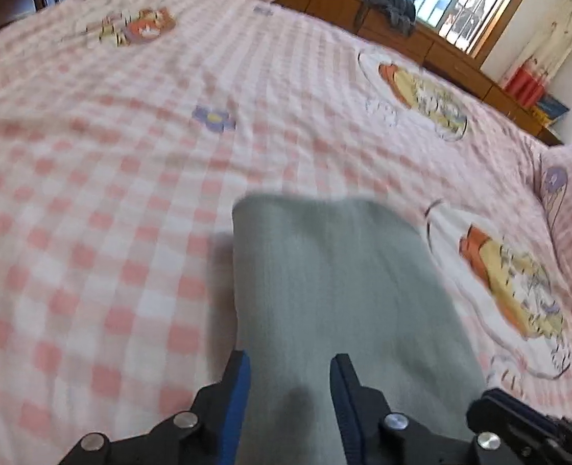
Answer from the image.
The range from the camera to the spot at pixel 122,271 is 17.3 centimeters.
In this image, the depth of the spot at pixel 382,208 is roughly 24.1 centimeters.
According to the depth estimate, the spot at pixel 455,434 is 13.9 centimeters from the camera.
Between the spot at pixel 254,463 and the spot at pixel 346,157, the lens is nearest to the spot at pixel 254,463.
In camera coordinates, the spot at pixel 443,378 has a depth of 16.2 centimeters.
